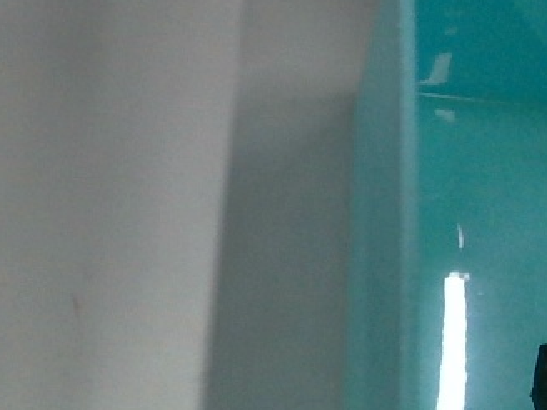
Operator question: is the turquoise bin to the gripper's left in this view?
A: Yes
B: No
B: No

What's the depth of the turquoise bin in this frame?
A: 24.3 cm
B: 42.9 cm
A: 24.3 cm

